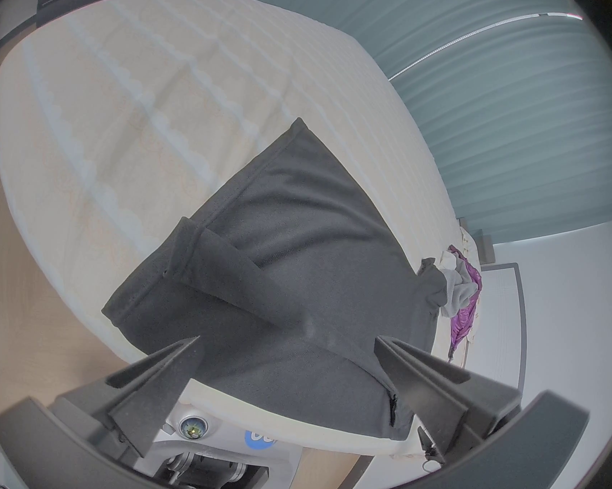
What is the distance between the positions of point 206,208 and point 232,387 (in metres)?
0.153

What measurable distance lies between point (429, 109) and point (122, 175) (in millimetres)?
1703

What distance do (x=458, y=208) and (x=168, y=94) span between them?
2056mm

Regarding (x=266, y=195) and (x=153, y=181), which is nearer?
(x=153, y=181)

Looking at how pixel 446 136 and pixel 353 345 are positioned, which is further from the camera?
pixel 446 136

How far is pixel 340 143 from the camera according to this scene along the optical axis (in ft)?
0.955

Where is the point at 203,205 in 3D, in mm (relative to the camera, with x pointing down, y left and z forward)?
(-33, 84, 139)

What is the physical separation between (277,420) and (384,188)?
0.415 m

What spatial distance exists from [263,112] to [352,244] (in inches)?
7.97

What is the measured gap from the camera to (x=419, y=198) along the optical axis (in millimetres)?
542

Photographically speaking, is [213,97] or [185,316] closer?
[185,316]

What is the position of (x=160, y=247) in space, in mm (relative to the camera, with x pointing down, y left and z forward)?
(1, 106, 113)

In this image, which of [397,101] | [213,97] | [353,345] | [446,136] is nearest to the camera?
[213,97]

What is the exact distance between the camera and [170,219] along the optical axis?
0.121m

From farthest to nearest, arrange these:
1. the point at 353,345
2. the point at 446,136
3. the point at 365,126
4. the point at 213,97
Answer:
the point at 446,136
the point at 365,126
the point at 353,345
the point at 213,97

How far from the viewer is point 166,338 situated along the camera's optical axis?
0.101 metres

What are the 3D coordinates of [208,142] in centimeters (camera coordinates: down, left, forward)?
(-9.7, 8.9, 14.9)

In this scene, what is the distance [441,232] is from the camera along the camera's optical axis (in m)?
0.695

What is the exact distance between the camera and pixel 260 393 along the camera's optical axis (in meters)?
0.138

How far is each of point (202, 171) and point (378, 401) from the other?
0.411 metres

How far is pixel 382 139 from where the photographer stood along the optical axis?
43.5cm

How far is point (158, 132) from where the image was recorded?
11.8cm

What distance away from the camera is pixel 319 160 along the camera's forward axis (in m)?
0.237
